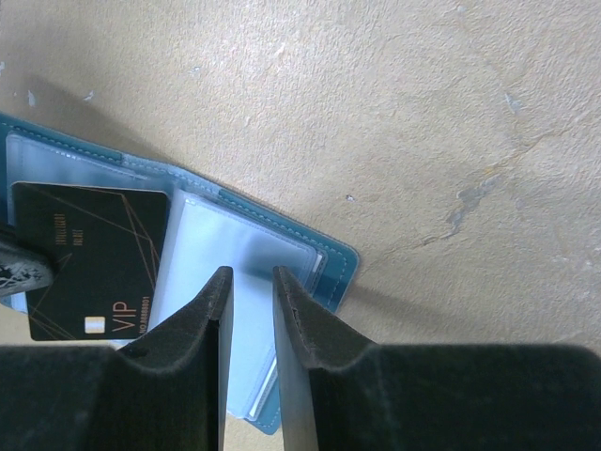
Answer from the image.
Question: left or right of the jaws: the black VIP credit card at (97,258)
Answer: left

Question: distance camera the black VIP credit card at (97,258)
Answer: 16.9 cm

